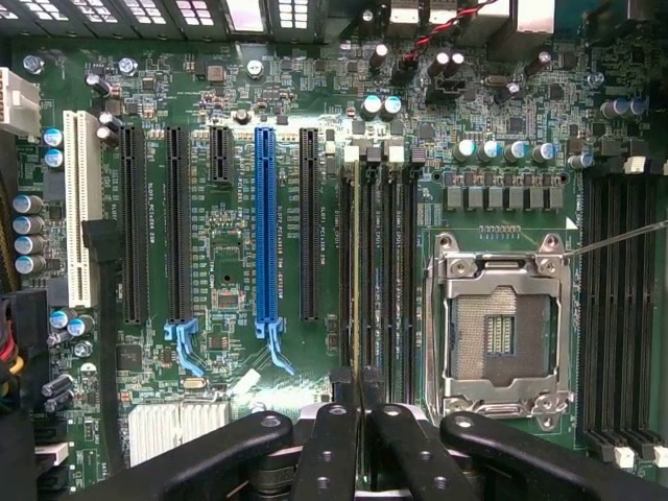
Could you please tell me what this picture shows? It shows a view of a green computer motherboard, with a black gripper reaching in from the bottom edge and holding a thin upright part over the memory slots.
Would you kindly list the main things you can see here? Circuit board, processor socket, memory slots, expansion slots, capacitors, heatsink, wires, black gripper
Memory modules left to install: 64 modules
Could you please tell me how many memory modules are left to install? 64 modules
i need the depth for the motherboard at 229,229 That's 19.7 cm.
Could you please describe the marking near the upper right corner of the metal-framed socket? There is a small white triangle printed on the green board there.
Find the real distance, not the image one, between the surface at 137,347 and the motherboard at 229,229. Estimated: 7.2 cm.
